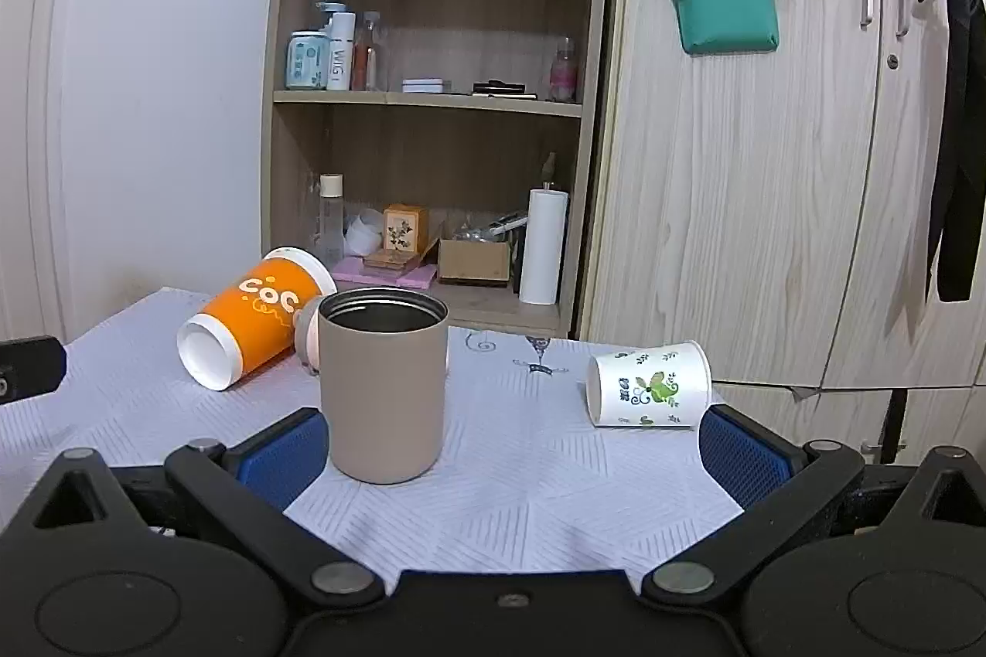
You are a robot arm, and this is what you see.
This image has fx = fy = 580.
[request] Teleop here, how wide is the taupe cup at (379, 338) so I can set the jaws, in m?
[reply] It measures about 0.074 m.
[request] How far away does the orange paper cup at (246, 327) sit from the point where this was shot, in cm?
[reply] Depth: 42.2 cm.
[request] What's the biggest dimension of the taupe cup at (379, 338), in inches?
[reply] Around 4.9 in, longest side.
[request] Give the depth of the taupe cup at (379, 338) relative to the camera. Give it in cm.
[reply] Depth: 30.5 cm.
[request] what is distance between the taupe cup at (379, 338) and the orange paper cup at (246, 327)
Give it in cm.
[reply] My estimate is 18.0 cm.
